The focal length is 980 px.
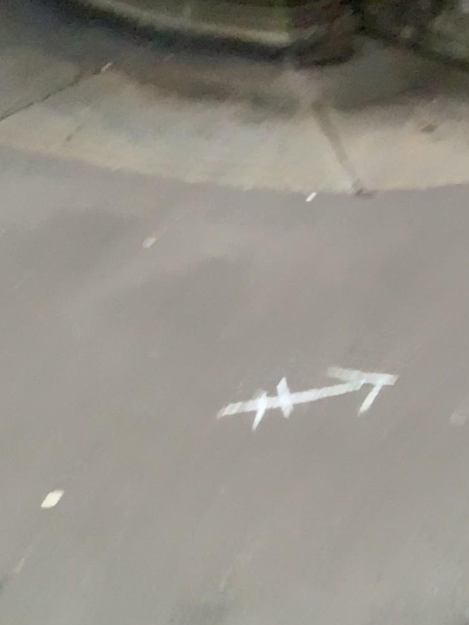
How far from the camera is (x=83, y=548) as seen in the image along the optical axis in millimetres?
1860

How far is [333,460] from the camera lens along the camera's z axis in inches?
83.0

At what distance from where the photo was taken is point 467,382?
237 centimetres

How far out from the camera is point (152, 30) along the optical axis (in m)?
4.37

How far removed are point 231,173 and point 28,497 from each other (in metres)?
1.58

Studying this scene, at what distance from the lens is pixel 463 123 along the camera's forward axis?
372cm

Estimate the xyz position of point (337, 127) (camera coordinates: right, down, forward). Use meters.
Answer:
(0.39, -0.69, 3.61)

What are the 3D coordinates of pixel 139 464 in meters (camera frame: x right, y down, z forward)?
(-0.20, 0.31, 2.05)

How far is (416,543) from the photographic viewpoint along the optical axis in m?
1.93

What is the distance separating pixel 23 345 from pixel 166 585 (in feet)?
2.68

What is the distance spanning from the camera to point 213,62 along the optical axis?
409cm

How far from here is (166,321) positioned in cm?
251

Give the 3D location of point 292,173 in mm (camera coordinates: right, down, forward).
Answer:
(194, -468, 3270)

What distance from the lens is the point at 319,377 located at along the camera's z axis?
7.70ft
